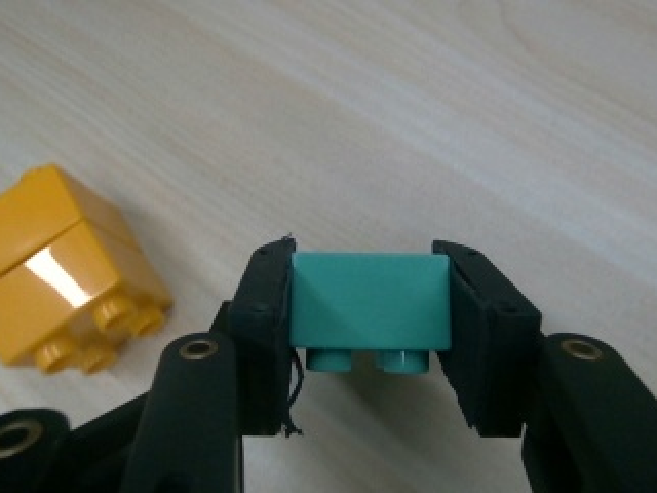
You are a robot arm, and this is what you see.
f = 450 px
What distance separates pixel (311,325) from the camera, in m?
Maybe 0.084 m.
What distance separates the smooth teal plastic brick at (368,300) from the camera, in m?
Maybe 0.085 m.
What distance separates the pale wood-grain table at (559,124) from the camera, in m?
Maybe 0.139 m.
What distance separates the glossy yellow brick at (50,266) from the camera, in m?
Maybe 0.103 m.
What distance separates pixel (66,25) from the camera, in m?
Maybe 0.165 m.
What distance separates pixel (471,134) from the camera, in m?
Maybe 0.140 m.
